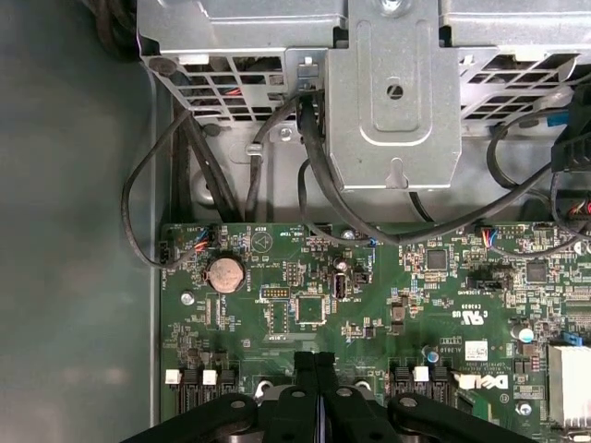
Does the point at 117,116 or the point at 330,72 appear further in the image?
the point at 117,116

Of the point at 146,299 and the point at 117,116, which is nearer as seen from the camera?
the point at 117,116

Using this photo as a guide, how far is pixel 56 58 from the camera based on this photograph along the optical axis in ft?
0.43

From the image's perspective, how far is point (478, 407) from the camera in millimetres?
183

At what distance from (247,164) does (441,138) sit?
13.2 centimetres

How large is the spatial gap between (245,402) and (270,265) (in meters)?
0.11

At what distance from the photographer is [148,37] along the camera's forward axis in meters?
0.14

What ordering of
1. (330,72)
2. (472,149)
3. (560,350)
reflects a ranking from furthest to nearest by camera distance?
(472,149)
(560,350)
(330,72)

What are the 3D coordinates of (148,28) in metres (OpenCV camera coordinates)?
(-0.056, -0.076, 0.139)

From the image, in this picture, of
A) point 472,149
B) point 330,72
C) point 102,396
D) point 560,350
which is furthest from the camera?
point 472,149

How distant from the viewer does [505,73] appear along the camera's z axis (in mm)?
159

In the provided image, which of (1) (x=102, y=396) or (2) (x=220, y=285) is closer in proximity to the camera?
(1) (x=102, y=396)

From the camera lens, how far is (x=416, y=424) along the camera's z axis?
9.8cm

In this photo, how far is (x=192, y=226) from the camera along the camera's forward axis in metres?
0.22

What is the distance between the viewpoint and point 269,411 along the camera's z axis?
0.350ft

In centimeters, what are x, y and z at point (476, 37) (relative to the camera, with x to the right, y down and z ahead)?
(6.9, -7.2, 13.8)

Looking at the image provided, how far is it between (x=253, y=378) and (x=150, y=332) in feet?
0.21

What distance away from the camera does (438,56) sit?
135 millimetres

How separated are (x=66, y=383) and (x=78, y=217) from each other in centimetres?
6.2

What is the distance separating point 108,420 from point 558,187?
0.919ft

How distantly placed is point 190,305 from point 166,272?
0.02 m

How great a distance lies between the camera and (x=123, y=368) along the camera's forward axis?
17.8 cm

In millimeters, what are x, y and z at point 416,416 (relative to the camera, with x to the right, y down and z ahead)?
(33, 52, 98)
